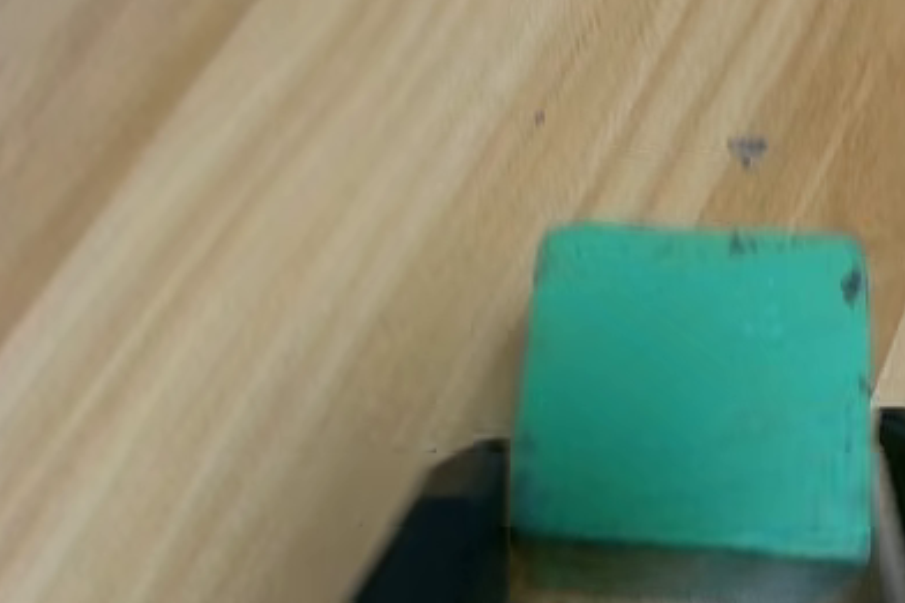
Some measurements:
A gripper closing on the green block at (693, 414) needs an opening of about four centimetres.
